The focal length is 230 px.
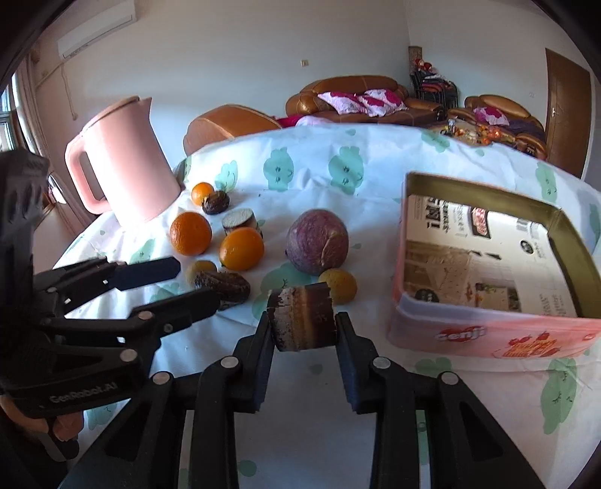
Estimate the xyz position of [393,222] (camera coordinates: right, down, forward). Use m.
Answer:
(0.089, -0.036, 0.213)

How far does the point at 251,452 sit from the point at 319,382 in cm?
6.1

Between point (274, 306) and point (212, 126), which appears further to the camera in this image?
point (212, 126)

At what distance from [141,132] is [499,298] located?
1.616 feet

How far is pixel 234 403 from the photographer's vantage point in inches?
2.46

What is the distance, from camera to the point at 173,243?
0.210 m

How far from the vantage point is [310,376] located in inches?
4.95

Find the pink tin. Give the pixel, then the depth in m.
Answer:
(488,331), 0.089 m

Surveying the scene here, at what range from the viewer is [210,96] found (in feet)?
5.600

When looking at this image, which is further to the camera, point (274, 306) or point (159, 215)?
point (159, 215)

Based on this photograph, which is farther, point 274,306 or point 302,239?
point 302,239

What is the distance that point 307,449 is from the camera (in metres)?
0.093

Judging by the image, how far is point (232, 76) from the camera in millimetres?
1690

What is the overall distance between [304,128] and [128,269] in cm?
28.6

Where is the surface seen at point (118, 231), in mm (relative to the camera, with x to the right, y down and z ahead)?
(-347, -51, 330)

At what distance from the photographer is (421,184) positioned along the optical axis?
196 mm

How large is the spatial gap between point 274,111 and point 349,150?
97.59 inches

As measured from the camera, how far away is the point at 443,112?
95.20 inches
